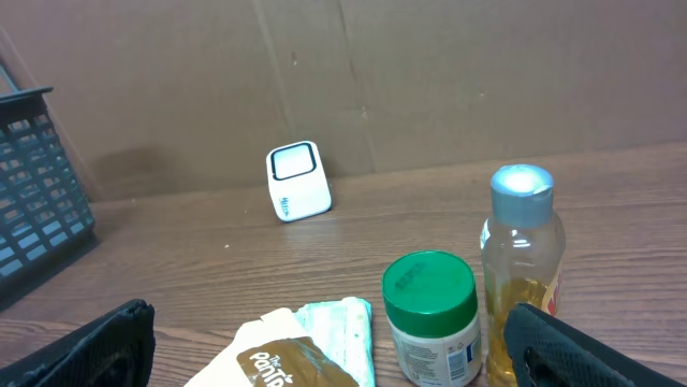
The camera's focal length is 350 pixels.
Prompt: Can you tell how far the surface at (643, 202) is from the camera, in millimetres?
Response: 394 mm

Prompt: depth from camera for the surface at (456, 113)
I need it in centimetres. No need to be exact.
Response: 56 cm

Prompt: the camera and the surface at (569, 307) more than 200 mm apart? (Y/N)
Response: Y

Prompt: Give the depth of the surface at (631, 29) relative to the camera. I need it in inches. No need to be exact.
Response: 18 in

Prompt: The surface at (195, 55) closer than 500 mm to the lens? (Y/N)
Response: N

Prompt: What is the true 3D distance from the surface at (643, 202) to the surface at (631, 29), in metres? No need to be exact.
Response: 0.23 m

